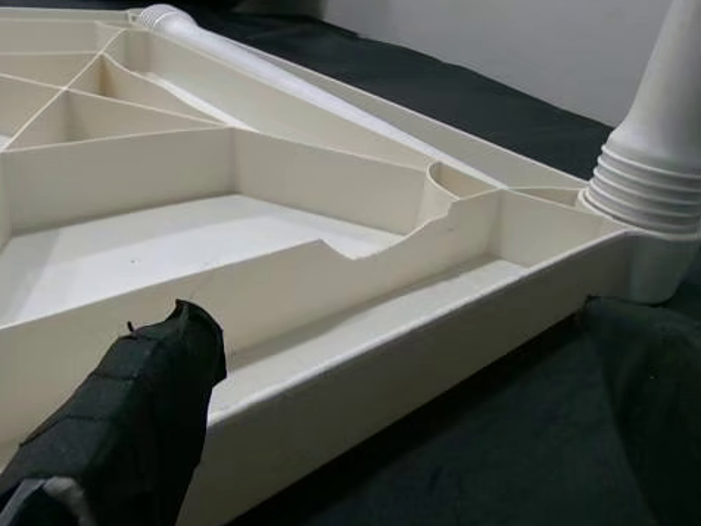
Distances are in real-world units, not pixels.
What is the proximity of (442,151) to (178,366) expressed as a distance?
0.283 metres

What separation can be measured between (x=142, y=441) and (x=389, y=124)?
324 mm

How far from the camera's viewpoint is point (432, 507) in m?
0.155

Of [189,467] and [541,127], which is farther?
[541,127]

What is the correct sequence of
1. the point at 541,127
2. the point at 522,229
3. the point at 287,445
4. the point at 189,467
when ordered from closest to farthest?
1. the point at 189,467
2. the point at 287,445
3. the point at 522,229
4. the point at 541,127

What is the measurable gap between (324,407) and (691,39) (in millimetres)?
207

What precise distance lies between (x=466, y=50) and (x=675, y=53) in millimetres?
511

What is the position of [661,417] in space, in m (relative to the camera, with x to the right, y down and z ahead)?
(0.043, 0.021, 0.081)

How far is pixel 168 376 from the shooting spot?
0.269 feet

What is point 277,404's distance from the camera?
0.136 meters

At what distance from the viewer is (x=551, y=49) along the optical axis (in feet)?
2.052

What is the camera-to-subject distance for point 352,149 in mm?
344

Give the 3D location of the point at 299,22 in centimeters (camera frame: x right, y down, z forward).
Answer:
(-7.3, -34.6, 84.7)

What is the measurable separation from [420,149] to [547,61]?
15.49 inches

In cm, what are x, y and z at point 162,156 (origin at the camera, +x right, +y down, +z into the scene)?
(-9.1, -5.1, 29.0)

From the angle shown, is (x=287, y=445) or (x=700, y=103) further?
(x=700, y=103)

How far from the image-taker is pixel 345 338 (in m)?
0.214

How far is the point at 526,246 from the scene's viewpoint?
27.5 cm

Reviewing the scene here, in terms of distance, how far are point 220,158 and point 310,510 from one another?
0.670 feet

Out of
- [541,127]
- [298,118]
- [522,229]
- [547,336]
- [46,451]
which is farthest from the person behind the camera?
[541,127]

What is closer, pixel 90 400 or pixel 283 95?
pixel 90 400

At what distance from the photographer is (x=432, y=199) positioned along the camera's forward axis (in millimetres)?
271

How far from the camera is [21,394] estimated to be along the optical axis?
156 millimetres
